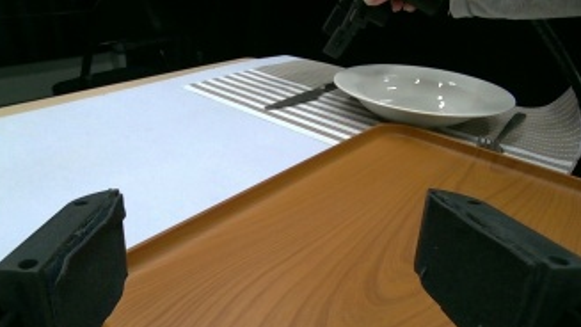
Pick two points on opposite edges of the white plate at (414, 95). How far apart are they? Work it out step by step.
Real size ≈ 19.4 cm
Opposite edges: (339, 86), (511, 107)
Apparent size = √((511 − 339)² + (107 − 86)²) = 173 px
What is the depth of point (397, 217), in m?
0.295
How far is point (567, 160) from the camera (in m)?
0.396
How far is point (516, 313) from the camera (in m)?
0.072
